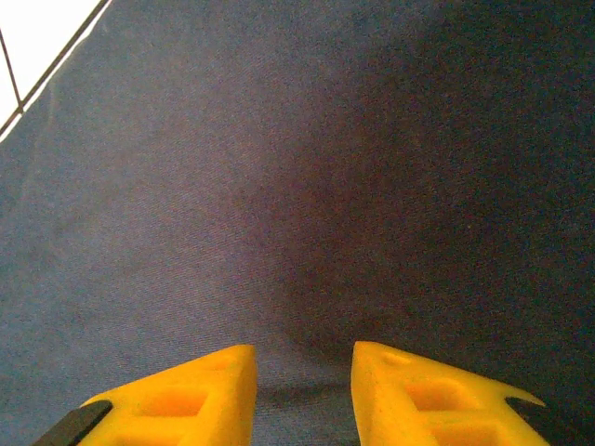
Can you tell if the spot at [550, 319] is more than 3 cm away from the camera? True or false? true
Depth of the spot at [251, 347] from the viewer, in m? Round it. about 0.09 m
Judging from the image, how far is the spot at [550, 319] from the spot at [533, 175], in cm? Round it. about 3 cm
